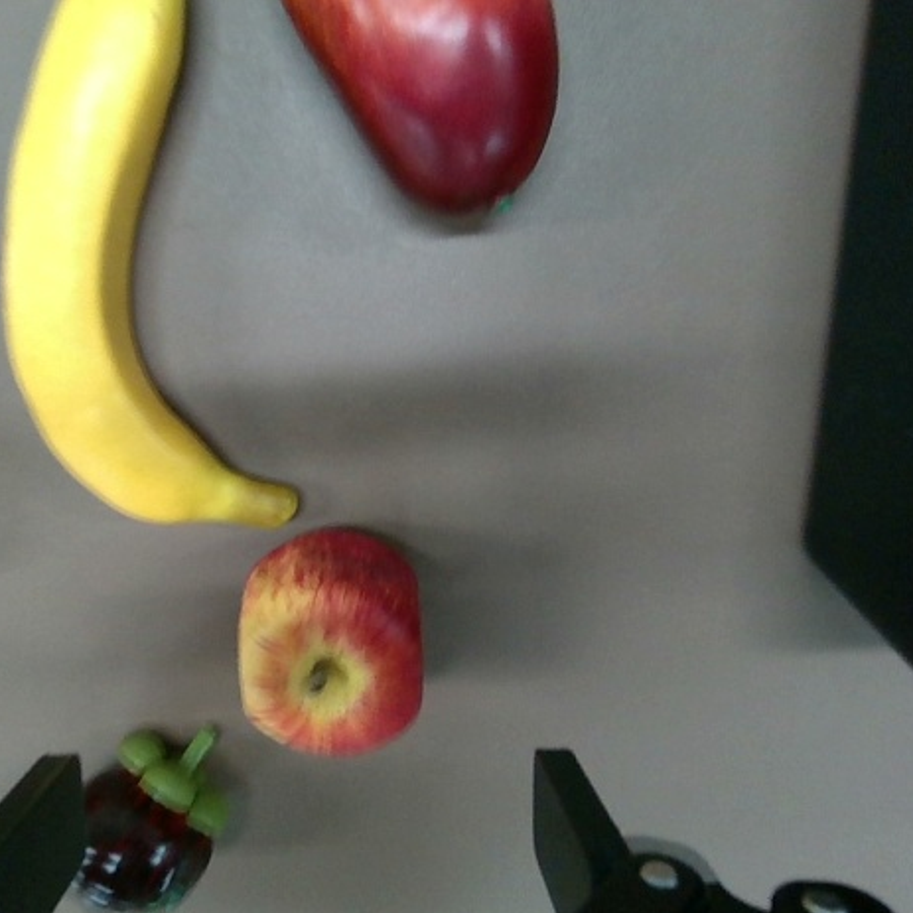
**If the camera rolled a full turn around its lens axis, which side of the image would the banana be on, right or left?
Options: right | left**
left

**If the image were mistakenly rotated a full 360 degrees, which side of centre would the banana land on, right or left?
Options: right | left**
left

**Trimming the picture strip by strip from its top, does the banana survive longer than the apple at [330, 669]?
Options: yes | no**
no

